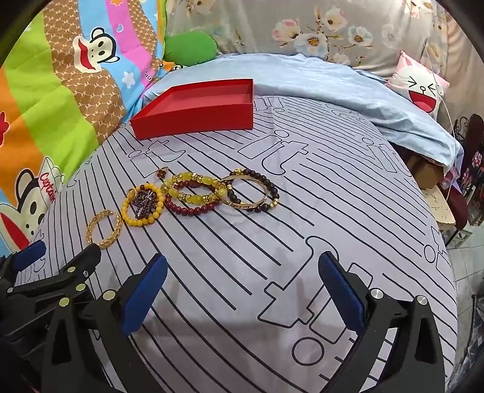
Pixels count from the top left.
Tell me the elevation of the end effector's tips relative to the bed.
0.033 m.
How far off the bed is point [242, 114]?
0.031 m.
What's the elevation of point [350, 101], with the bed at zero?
0.018 m.
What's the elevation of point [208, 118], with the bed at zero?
0.027 m.
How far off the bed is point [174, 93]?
0.027 m.
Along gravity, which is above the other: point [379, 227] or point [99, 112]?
Point [99, 112].
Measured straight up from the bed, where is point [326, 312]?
0.000 m.
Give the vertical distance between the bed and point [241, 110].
0.038 m.
